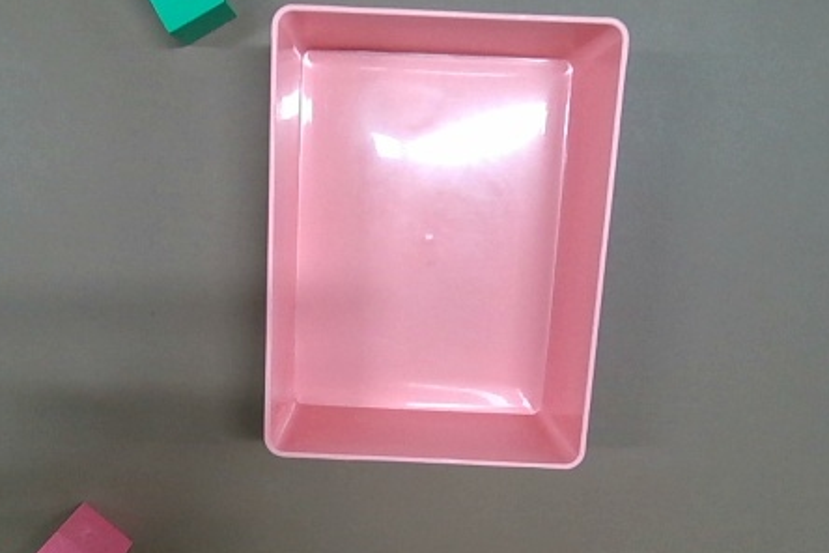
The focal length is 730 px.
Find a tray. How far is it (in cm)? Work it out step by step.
Position in the image: (428, 439)
Edge pixels: (430, 461), (451, 13)
Span in the image = sqrt((451 - 430)^2 + (461 - 13)^2) = 448 px
Real span: about 32.3 cm
Distance from the camera = focal length * real span / span in the image = 730 * 32.3 / 448 = 52.6 cm
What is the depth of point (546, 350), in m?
0.624
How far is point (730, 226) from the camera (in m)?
0.602
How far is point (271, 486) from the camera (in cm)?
65.7
